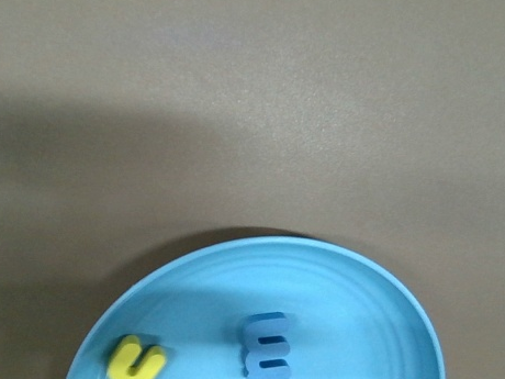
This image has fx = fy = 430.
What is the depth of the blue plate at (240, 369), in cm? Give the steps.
True size ~ 18.5 cm
Opposite edges: (70, 369), (442, 369)
Apparent size = 442 - 70 = 372 px
Distance from the camera = focal length * true size / apparent size = 430 * 18.5 / 372 = 21.4 cm
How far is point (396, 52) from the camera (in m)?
0.206
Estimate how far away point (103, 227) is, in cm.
20.1
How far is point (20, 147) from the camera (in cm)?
18.6
